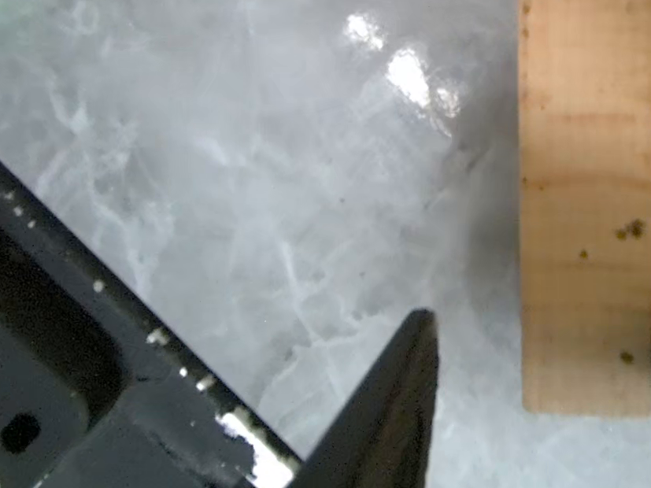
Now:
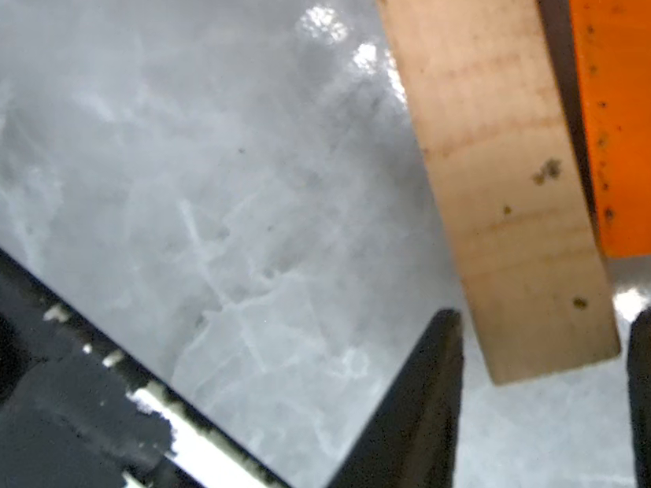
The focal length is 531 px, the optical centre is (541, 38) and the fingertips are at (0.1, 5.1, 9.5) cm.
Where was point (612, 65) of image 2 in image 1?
out of view
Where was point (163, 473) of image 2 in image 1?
out of view
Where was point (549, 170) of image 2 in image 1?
[632, 229]
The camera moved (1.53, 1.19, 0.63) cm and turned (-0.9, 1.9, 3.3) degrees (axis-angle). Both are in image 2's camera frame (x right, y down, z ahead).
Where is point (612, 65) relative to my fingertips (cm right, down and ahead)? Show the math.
Same point in image 1: out of view, so can't triangulate
Depth ≈ 8.6 cm
Right of the camera = (x − centre x) × depth / focal length = (612 − 541) × 8.6 / 531 = 1.1 cm
Down from the camera = (y − centre y) × depth / focal length = (65 − 38) × 8.6 / 531 = 0.4 cm
From the fingertips = (right, down, depth) − fingertips = (1.1, 0.4, 8.6) − (0.1, 5.1, 9.5) = (1.0, -4.7, -0.9) cm
Between the fingers? no
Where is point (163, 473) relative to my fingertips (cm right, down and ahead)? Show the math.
Same point in image 1: out of view, so can't triangulate
Depth ≈ 11.8 cm
Right of the camera ≈ -8.4 cm
Down from the camera ≈ 9.0 cm
From the fingertips = (right, down, depth) − fingertips = (-8.4, 9.0, 11.8) − (0.1, 5.1, 9.5) = (-8.5, 3.9, 2.3) cm
Between the fingers? no
